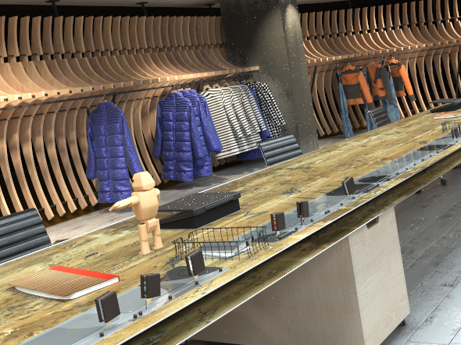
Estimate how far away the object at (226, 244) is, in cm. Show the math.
Opposite edges: (173, 244), (267, 241)
True size ~ 33.2 cm
Size in pixels = sqrt((267 - 173)**2 + (244 - 241)**2) = 94 px
Focal length ~ 690 px
Depth = focal length * true size / size in pixels = 690 * 33.2 / 94 = 243.7 cm
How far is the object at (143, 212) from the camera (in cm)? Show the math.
Opposite edges: (142, 171), (141, 254)
True size ~ 31.4 cm
Size in pixels = sqrt((142 - 141)**2 + (254 - 171)**2) = 83 px
Depth = focal length * true size / size in pixels = 690 * 31.4 / 83 = 261.0 cm
